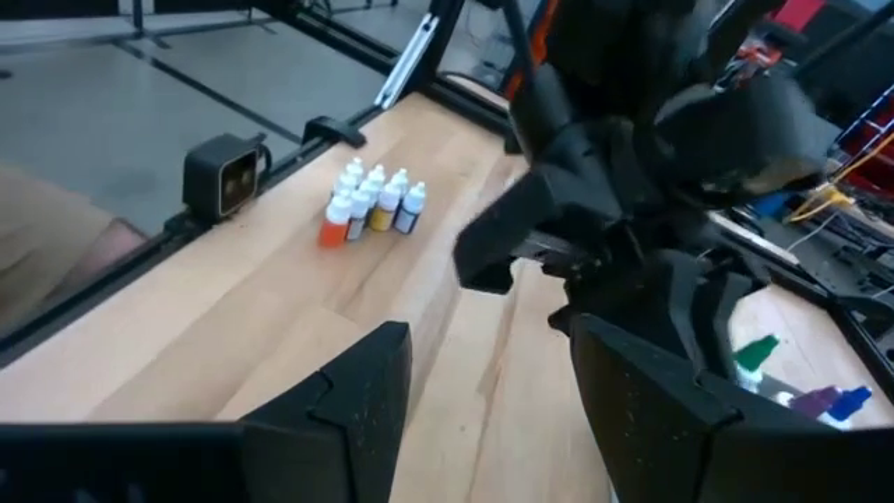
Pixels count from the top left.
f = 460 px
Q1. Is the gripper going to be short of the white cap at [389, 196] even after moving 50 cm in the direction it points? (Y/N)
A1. N

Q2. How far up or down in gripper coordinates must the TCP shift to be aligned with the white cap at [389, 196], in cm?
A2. Down: 3 cm

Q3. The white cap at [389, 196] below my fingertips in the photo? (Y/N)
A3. N

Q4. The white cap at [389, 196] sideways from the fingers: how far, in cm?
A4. Left: 6 cm

